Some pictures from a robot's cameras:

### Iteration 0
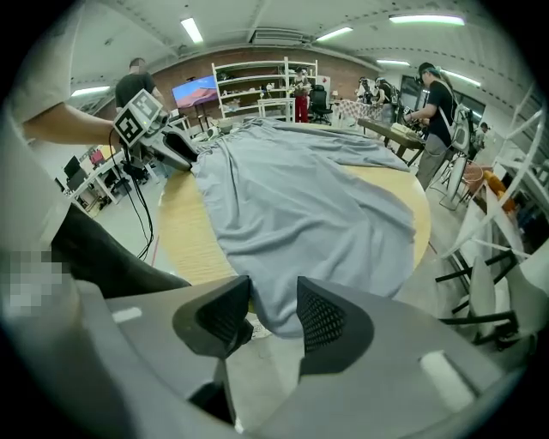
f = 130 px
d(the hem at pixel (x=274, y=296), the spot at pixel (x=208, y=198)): 6.3 in.

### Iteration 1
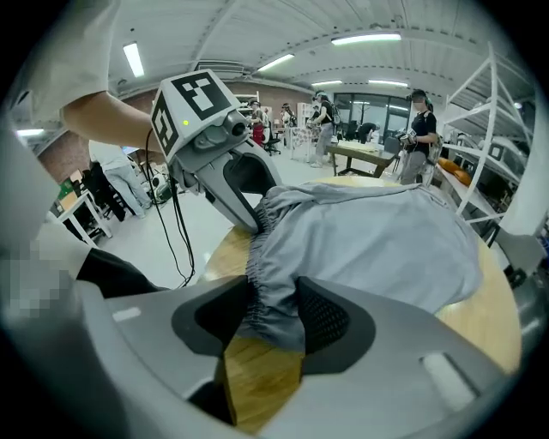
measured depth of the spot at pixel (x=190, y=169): 4.6 in.
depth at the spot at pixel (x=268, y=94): 149.4 in.
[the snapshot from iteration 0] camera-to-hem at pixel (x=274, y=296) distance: 3.7 in.
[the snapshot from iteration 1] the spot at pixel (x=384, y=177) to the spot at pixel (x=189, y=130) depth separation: 85.4 in.
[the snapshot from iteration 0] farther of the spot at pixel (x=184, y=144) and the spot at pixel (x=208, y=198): The spot at pixel (x=184, y=144).
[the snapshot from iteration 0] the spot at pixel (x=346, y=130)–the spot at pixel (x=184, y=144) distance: 18.5 in.
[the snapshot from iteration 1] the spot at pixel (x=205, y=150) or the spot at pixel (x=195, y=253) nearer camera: The spot at pixel (x=205, y=150).
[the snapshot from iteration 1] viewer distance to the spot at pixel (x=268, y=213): 6.3 in.
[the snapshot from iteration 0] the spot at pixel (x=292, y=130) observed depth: 14.9 in.
